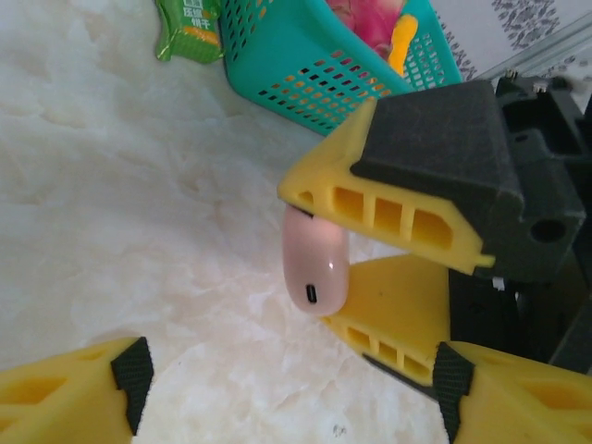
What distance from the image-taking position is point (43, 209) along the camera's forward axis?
0.516 feet

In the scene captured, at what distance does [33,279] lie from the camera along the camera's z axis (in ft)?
0.479

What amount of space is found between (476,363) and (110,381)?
0.076m

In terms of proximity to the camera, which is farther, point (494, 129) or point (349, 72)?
point (349, 72)

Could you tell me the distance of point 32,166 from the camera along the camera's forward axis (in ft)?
0.525

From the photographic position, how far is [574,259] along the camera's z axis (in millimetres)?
85

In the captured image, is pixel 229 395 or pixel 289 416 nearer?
pixel 229 395

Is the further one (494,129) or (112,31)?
(112,31)

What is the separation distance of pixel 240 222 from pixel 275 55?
0.112 meters

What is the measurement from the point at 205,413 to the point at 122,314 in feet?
0.211

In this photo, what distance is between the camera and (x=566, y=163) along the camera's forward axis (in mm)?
79

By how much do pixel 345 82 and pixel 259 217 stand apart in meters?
0.117

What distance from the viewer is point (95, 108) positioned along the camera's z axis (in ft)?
0.631

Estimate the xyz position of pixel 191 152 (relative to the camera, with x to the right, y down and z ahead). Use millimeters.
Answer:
(-63, -46, 231)

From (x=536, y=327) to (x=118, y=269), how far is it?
167 millimetres

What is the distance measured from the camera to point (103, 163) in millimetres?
185

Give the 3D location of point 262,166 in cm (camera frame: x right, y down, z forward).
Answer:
(-2.1, -4.4, 27.9)

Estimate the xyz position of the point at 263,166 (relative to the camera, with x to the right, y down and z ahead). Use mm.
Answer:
(-20, -45, 279)

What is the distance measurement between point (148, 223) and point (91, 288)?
45 millimetres

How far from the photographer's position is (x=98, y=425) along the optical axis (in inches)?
2.79

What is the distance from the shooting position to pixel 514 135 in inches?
3.48

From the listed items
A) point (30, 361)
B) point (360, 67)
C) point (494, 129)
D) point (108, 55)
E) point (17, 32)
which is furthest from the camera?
point (360, 67)

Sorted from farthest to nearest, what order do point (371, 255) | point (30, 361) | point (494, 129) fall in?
point (371, 255), point (30, 361), point (494, 129)
